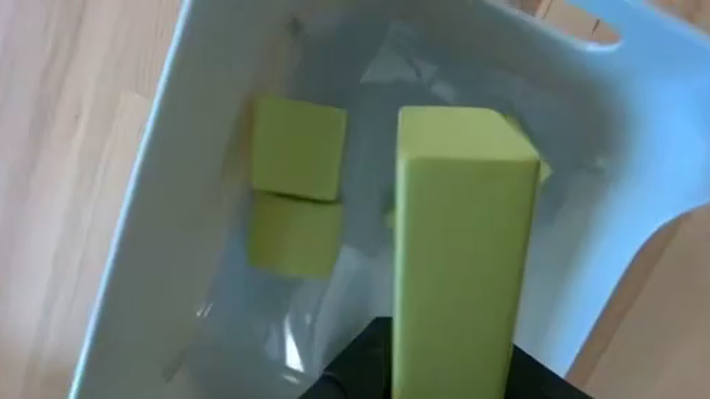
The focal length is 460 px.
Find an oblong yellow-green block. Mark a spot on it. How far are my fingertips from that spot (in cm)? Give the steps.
Where the fingertips would meet: pixel (427, 341), depth: about 11.0 cm
Oblong yellow-green block: pixel (468, 158), depth: about 5.2 cm
Forward = object depth - fingertip depth = 5.2 - 11.0 = -5.8 cm
Right of the fingertips: about -0.1 cm
Down from the fingertips: about -3.1 cm
Straight-line distance = sqrt(forward^2 + right^2 + down^2) = sqrt((-5.8)^2 + (-0.1)^2 + (-3.1)^2) = 6.6 cm
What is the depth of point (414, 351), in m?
0.06
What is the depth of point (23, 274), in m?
0.19
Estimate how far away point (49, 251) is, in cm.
18.9
